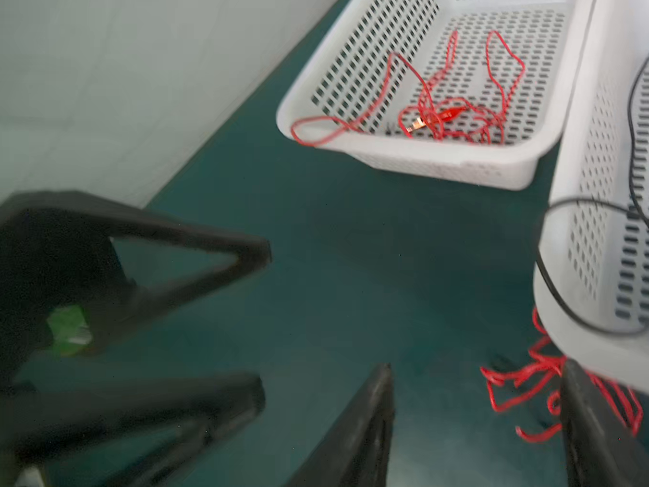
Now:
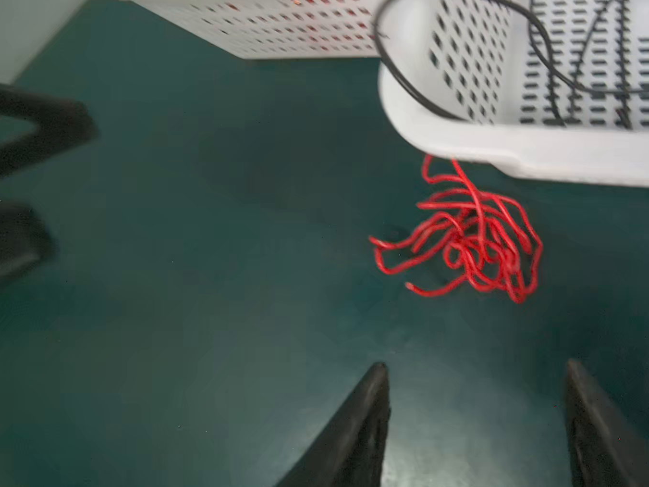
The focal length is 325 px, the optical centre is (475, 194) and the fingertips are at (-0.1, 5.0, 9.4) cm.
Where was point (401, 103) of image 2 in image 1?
[554, 314]
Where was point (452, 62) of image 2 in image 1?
[582, 252]
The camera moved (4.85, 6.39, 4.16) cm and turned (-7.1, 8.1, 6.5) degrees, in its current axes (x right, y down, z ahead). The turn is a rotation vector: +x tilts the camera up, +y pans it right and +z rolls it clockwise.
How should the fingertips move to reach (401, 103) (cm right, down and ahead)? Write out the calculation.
Same point in image 1: (554, 314)
Lens distortion: small, but non-square pixels can throw off triangulation
Depth: about 12.7 cm
Right of the camera: about -2.9 cm
Down from the camera: about -3.3 cm
From the fingertips = (right, down, depth) - fingertips = (-2.9, -3.3, 12.7) - (-0.1, 5.0, 9.4) = (-2.8, -8.3, 3.3) cm
Between the fingers? no
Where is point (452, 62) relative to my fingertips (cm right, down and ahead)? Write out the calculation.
Same point in image 1: (582, 252)
Lens distortion: small, but non-square pixels can throw off triangulation
Depth: about 16.9 cm
Right of the camera: about -1.2 cm
Down from the camera: about -6.4 cm
From the fingertips = (right, down, depth) - fingertips = (-1.2, -6.4, 16.9) - (-0.1, 5.0, 9.4) = (-1.1, -11.4, 7.5) cm
Between the fingers? no
